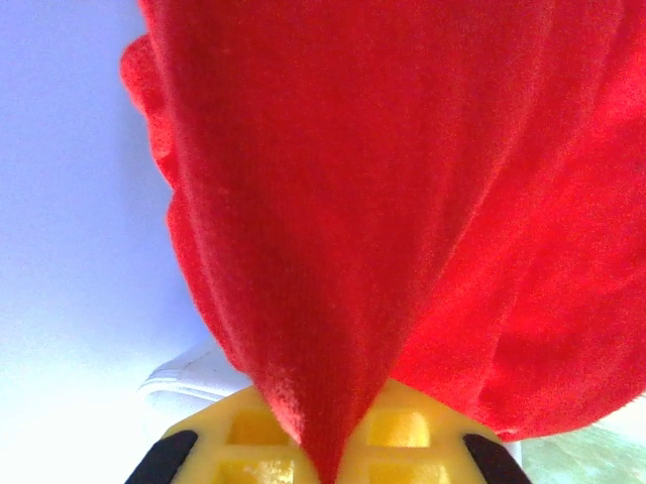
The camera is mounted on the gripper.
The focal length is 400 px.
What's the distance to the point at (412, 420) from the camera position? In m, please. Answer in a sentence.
In camera coordinates, the point at (412, 420) has a depth of 0.069 m.
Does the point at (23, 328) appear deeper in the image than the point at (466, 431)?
Yep
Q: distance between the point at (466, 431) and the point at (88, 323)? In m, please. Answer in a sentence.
The point at (466, 431) and the point at (88, 323) sit about 0.265 m from each other.
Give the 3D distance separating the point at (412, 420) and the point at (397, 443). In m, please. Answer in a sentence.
A straight line from the point at (412, 420) to the point at (397, 443) would be 0.006 m long.
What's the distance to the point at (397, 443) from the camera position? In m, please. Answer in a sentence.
The distance between the lens and the point at (397, 443) is 0.072 m.
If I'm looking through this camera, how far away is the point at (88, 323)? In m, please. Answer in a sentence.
The point at (88, 323) appears at a camera distance of 0.259 m.
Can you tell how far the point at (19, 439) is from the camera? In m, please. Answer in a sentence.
The camera sees the point at (19, 439) at a depth of 0.235 m.
